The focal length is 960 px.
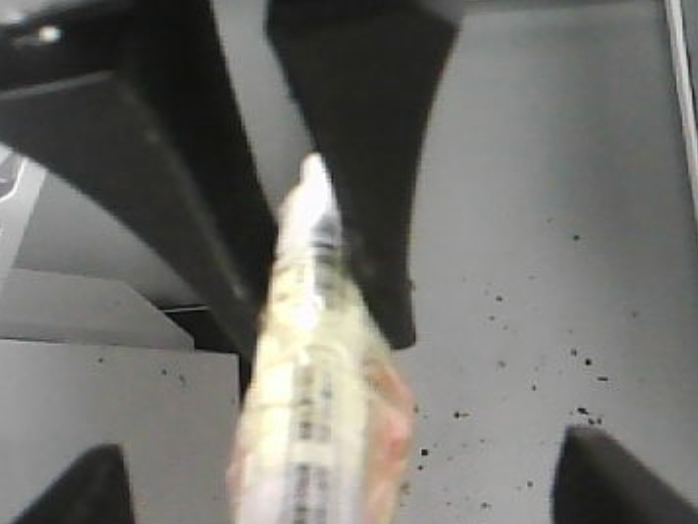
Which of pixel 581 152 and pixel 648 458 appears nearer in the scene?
pixel 648 458

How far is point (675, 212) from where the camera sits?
1120 mm

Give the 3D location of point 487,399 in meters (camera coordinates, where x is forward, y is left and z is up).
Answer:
(1.097, -0.158, -0.156)

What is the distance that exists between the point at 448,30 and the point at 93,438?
625mm

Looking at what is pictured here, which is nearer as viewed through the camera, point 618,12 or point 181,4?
point 181,4

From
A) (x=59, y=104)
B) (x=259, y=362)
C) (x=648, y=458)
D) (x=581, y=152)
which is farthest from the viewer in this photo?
(x=581, y=152)

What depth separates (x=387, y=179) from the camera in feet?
0.407

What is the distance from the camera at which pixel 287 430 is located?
110 mm

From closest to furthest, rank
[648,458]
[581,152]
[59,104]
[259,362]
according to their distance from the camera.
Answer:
[59,104], [259,362], [648,458], [581,152]

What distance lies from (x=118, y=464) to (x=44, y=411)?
549 mm

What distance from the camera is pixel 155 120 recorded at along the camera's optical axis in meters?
0.112

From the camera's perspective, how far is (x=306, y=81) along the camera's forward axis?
10.9cm

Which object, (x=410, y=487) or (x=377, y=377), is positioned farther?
(x=410, y=487)

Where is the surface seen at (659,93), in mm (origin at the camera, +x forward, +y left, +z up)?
(1159, -374, 203)

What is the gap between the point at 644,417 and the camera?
106.9cm

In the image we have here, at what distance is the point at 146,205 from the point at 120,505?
0.122 ft

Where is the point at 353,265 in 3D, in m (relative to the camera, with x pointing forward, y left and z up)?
(0.137, -0.001, -0.001)

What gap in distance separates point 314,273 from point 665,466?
100.6 cm

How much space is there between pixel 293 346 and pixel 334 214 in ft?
0.103

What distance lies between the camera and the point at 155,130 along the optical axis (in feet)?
0.369

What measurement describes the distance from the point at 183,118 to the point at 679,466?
1032 mm

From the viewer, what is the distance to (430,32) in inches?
4.10

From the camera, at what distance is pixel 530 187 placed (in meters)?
1.161
